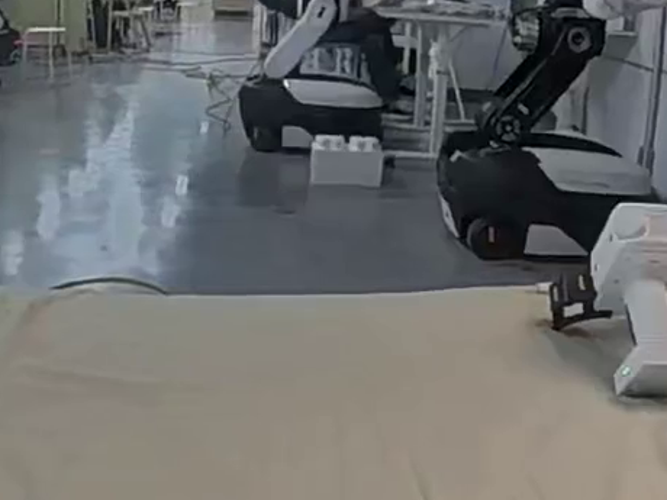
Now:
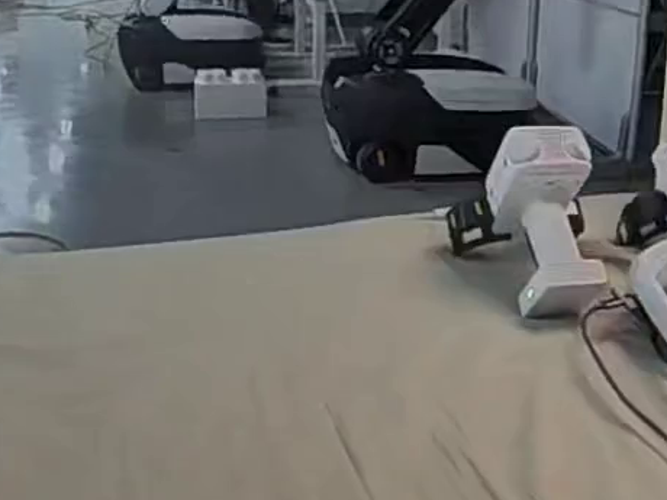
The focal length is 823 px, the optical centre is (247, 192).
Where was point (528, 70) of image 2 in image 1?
[645, 155]
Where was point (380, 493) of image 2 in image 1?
out of view
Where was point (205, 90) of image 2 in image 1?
[321, 155]
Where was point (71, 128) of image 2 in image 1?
[187, 183]
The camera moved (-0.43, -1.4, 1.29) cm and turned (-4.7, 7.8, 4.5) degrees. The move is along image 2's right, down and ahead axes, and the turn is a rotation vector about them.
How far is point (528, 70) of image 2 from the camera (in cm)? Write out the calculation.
In image 1: (645, 155)
Lens distortion: too large to triangulate
Depth by eye ~ 348.6 cm
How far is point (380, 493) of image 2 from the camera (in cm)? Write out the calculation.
In image 1: out of view, so can't triangulate
Depth by eye ~ 54.6 cm
